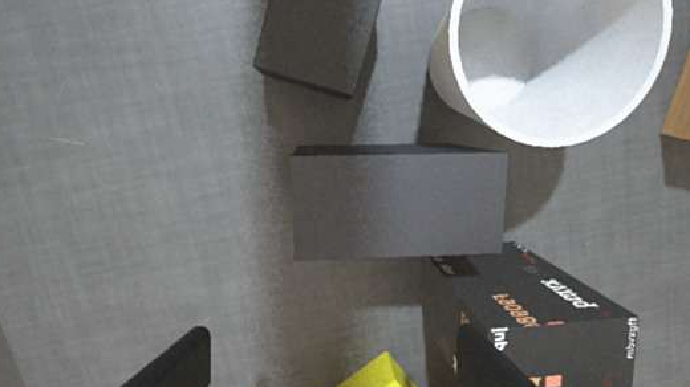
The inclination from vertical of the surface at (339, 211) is 90 degrees.
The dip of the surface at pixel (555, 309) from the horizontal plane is 90 degrees.
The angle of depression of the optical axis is 80 degrees.
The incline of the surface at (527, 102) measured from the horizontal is 80 degrees.
